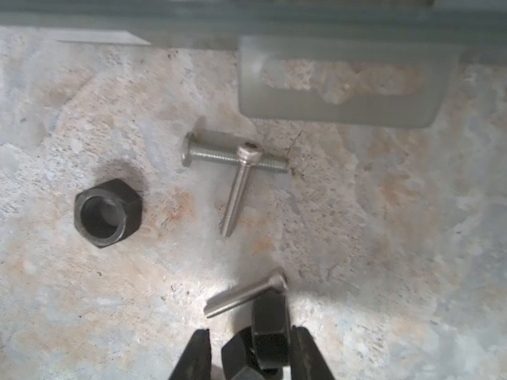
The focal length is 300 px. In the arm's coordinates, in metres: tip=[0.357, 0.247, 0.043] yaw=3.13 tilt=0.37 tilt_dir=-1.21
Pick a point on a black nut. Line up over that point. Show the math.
Black nut: pixel (106, 204)
Going straight down, the gripper lands at: (252, 317)
Error right in the picture ≈ -0.053 m
Error up in the picture ≈ 0.036 m
Picture right, in the arm's axes = (cos(yaw), sin(yaw)) = (cos(3.13), sin(3.13)) = (-1.000, 0.012)
Picture up, in the arm's axes = (-sin(yaw), cos(yaw)) = (-0.012, -1.000)
Move = error right × picture right + error up × picture up = -0.053 × (-1.000, 0.012) + 0.036 × (-0.012, -1.000) = (0.053, -0.037) m
Goal = tip + move = (0.357, 0.247) + (0.053, -0.037) = (0.410, 0.210) m
Distance to move = √(0.053² + (-0.037)²) = 0.065 m
Lined up to begin with (within 0.02 m)? 0.065 ≥ 0.02, so no
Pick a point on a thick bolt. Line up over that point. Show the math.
Thick bolt: pixel (230, 299)
Going straight down, the gripper lands at: (252, 317)
Error right in the picture ≈ -0.010 m
Error up in the picture ≈ 0.000 m
Picture right, in the arm's axes = (cos(yaw), sin(yaw)) = (cos(3.13), sin(3.13)) = (-1.000, 0.012)
Picture up, in the arm's axes = (-sin(yaw), cos(yaw)) = (-0.012, -1.000)
Move = error right × picture right + error up × picture up = -0.010 × (-1.000, 0.012) + 0.000 × (-0.012, -1.000) = (0.010, 0.000) m
Goal = tip + move = (0.357, 0.247) + (0.010, 0.000) = (0.367, 0.247) m
Distance to move = √(0.010² + 0.000²) = 0.010 m
Lined up to begin with (within 0.02 m)? 0.010 < 0.02, so yes
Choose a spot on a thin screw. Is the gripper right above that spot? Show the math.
Thin screw: pixel (248, 152)
Going straight down, the gripper lands at: (252, 317)
Error right in the picture ≈ -0.002 m
Error up in the picture ≈ 0.054 m
Picture right, in the arm's axes = (cos(yaw), sin(yaw)) = (cos(3.13), sin(3.13)) = (-1.000, 0.012)
Picture up, in the arm's axes = (-sin(yaw), cos(yaw)) = (-0.012, -1.000)
Move = error right × picture right + error up × picture up = -0.002 × (-1.000, 0.012) + 0.054 × (-0.012, -1.000) = (0.001, -0.054) m
Goal = tip + move = (0.357, 0.247) + (0.001, -0.054) = (0.358, 0.193) m
Distance to move = √(0.001² + (-0.054)²) = 0.054 m
Lined up (within 0.02 m)? 0.054 ≥ 0.02, so no
